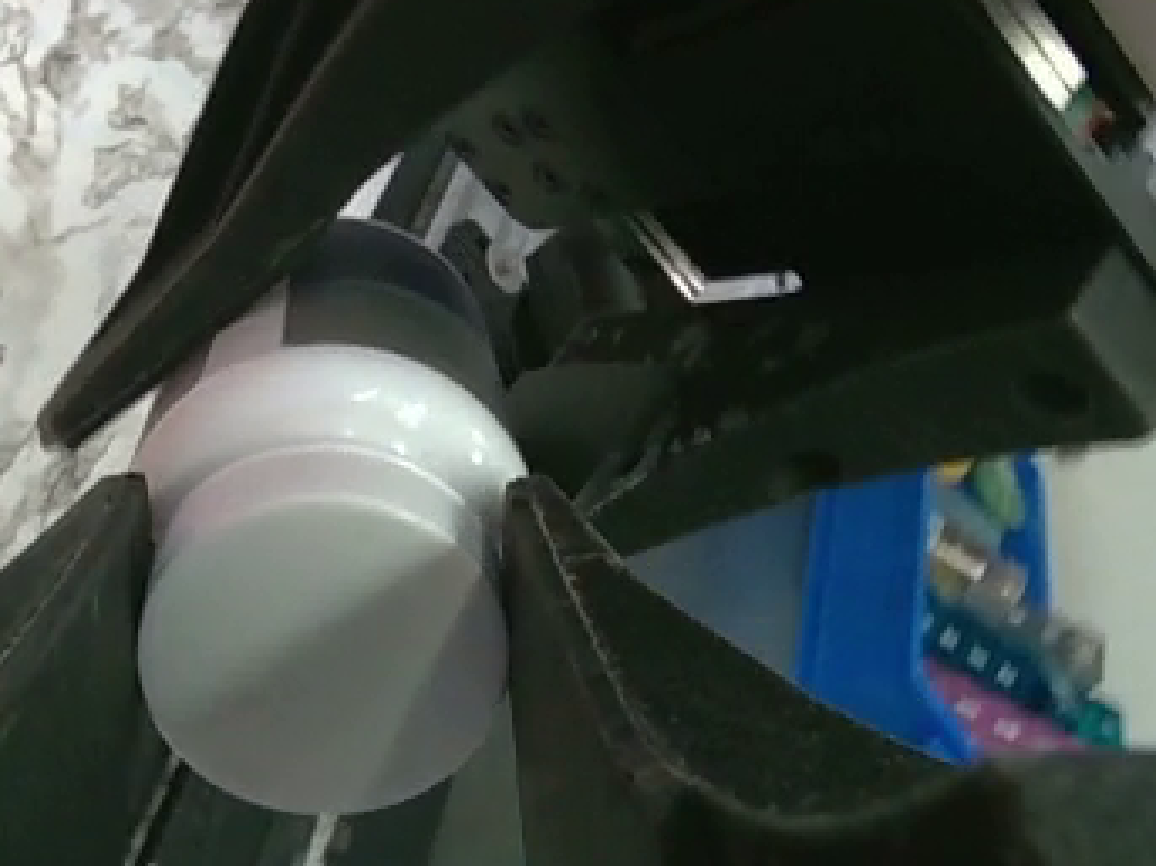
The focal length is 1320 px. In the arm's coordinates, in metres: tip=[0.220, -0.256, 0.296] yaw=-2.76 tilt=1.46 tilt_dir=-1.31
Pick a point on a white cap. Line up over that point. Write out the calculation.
White cap: pixel (311, 517)
Where the gripper would land: (330, 509)
Offset right in the image ≈ -0.014 m
Offset up in the image ≈ -0.008 m
Image right, in the arm's axes = (cos(yaw), sin(yaw)) = (cos(-2.76), sin(-2.76)) = (-0.928, -0.372)
Image up, in the arm's axes = (-sin(yaw), cos(yaw)) = (0.372, -0.928)
Move = offset right × image right + offset up × image up = -0.014 × (-0.928, -0.372) + (-0.008) × (0.372, -0.928) = (0.010, 0.013) m
Goal = tip + move = (0.220, -0.256) + (0.010, 0.013) = (0.230, -0.243) m
Length of the move = √(0.010² + 0.013²) = 0.016 m
Lined up already (within 0.02 m)? 0.016 < 0.02, so yes
